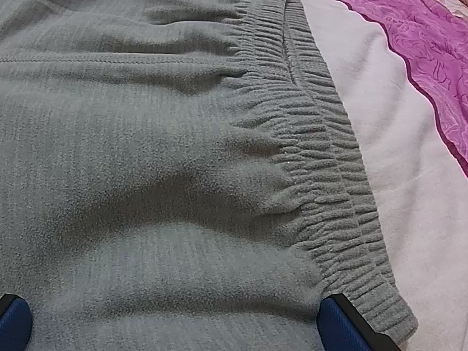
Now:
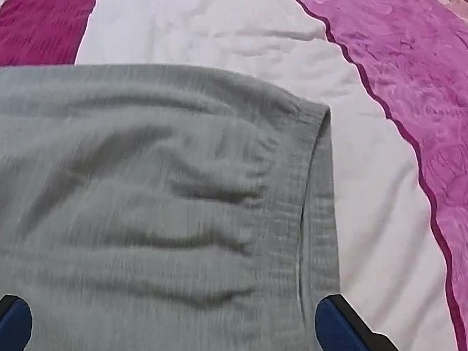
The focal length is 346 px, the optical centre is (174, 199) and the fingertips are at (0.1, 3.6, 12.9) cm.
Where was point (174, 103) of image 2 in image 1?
out of view
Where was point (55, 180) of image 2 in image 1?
[28, 6]
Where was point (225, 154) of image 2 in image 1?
out of view
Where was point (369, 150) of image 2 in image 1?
[339, 20]
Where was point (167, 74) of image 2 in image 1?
out of view
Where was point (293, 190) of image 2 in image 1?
[272, 17]
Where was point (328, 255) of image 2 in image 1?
[316, 62]
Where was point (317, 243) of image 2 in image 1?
[303, 54]
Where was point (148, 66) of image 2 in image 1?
out of view
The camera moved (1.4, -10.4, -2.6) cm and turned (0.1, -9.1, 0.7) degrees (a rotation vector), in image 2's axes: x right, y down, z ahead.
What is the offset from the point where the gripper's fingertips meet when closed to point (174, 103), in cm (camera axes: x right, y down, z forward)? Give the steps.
Same point in image 1: out of view, so can't triangulate
Depth by eye ≈ 25.6 cm
Right of the camera ≈ 0.0 cm
Down from the camera ≈ -7.3 cm
Offset = (right, down, depth) - fingertips = (0.0, -7.3, 25.6) - (0.1, 3.6, 12.9) = (-0.1, -10.9, 12.7) cm
If I closed now, would that point be between the fingertips? no
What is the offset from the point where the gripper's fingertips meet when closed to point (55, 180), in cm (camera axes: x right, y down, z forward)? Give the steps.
Same point in image 1: (28, 6)
Lens distortion: too large to triangulate
Depth by eye ≈ 21.0 cm
Right of the camera ≈ -7.6 cm
Down from the camera ≈ -1.2 cm
Offset = (right, down, depth) - fingertips = (-7.6, -1.2, 21.0) - (0.1, 3.6, 12.9) = (-7.7, -4.8, 8.1) cm
If I closed now, would that point be between the fingertips? no
